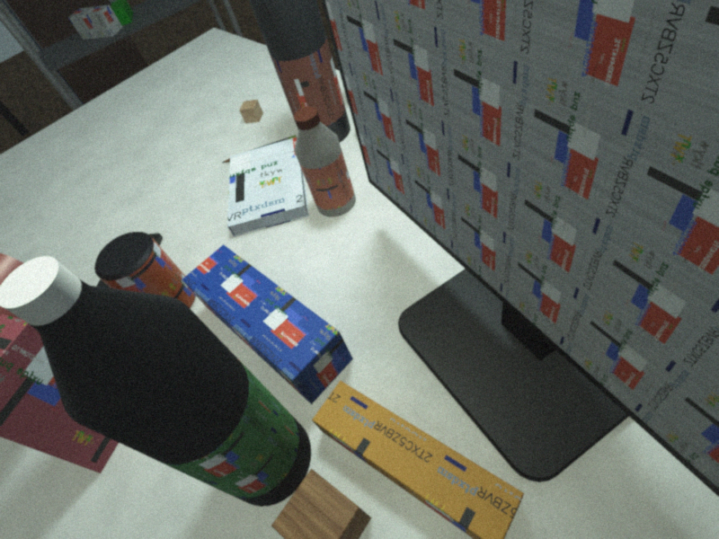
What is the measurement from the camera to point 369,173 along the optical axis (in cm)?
53.9

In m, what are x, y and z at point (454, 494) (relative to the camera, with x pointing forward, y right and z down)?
(0.361, 0.077, 0.184)

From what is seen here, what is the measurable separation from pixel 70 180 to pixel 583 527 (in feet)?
3.208

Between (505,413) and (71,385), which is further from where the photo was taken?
(505,413)

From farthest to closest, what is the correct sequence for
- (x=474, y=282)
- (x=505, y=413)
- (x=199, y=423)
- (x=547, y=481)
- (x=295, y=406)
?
(x=474, y=282)
(x=295, y=406)
(x=505, y=413)
(x=547, y=481)
(x=199, y=423)

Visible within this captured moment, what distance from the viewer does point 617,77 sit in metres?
0.192

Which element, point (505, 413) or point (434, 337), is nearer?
point (505, 413)

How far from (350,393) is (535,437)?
17.4 centimetres

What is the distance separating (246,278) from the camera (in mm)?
517

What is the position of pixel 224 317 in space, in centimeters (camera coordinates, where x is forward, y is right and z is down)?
(49.0, -15.0, 5.3)

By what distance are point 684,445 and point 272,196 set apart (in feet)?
1.821

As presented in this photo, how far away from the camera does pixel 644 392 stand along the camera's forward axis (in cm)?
30.1

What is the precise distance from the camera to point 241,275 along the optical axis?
523mm

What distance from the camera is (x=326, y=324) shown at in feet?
1.493

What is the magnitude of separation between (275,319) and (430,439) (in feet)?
0.653

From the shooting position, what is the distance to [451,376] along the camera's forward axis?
450mm

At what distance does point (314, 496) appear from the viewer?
1.209ft
